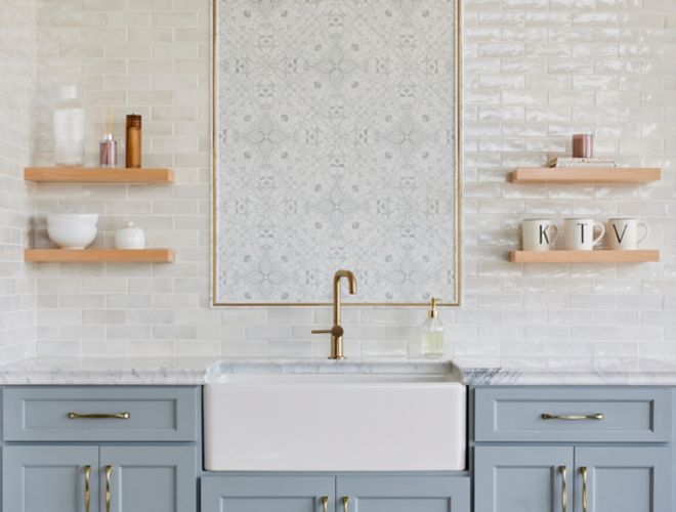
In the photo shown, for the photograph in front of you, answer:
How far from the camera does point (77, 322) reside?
333 cm

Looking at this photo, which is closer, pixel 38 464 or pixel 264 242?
pixel 38 464

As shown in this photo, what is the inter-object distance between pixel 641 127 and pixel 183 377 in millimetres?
2287

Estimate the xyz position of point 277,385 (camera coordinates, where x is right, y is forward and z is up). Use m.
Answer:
(-0.23, 2.77, -0.49)

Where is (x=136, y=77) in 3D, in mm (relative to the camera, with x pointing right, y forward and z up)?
(-917, 3334, 814)

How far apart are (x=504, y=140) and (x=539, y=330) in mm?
874

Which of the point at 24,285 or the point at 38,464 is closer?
the point at 38,464

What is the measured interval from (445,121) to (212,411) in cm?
163

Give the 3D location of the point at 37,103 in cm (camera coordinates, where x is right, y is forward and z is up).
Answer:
(-137, 334, 69)

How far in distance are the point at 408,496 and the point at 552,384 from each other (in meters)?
0.68

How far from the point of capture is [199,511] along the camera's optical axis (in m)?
2.73

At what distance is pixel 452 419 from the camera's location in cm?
275

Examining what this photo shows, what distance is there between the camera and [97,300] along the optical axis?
333 centimetres

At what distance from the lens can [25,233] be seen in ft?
10.6

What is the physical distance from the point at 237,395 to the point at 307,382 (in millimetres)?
397

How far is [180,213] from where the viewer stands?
3326 millimetres

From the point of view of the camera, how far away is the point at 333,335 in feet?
10.4

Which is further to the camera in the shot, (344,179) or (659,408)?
(344,179)

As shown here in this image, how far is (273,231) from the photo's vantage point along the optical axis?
332 cm

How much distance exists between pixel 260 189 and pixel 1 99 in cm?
113

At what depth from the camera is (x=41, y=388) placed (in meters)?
2.77
